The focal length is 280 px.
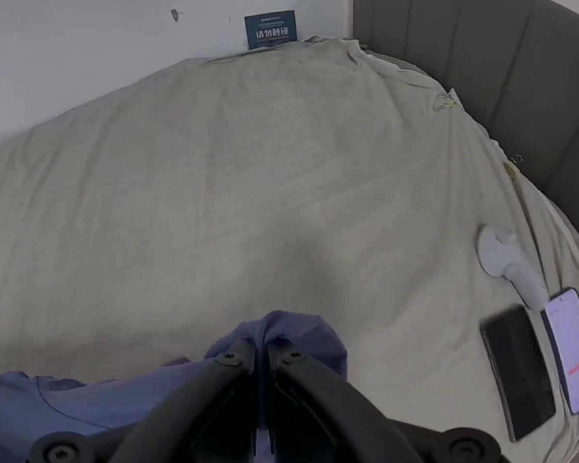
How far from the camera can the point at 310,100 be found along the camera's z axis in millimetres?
523

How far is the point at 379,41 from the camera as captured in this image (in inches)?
25.75

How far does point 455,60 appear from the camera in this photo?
43.6cm

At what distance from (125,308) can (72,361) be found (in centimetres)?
10.4

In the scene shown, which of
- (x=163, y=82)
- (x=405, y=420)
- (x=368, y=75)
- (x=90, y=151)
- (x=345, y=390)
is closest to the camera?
(x=345, y=390)

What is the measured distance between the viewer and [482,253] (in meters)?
0.30

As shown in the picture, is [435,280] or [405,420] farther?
[435,280]

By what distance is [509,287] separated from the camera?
28.6 cm

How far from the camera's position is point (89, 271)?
0.32 meters

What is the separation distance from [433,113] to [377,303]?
1.298 ft

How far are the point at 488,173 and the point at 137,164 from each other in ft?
1.95

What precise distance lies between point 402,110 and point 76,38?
0.99 m

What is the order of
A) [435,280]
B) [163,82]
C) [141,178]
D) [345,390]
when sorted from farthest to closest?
[163,82], [141,178], [435,280], [345,390]

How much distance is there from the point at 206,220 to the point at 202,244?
0.128 ft

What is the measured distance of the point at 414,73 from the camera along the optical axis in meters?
0.52

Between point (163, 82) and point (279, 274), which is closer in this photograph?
point (279, 274)

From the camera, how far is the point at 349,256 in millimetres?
323

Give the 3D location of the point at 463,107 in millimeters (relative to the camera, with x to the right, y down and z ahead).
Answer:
(358, -243, 465)

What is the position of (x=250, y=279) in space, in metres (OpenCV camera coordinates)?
(-0.044, 0.055, 0.316)

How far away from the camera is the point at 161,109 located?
57.0 cm

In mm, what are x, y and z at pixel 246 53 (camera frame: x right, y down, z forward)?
(-129, -571, 777)

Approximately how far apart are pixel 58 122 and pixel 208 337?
0.88 meters

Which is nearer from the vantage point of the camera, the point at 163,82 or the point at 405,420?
the point at 405,420
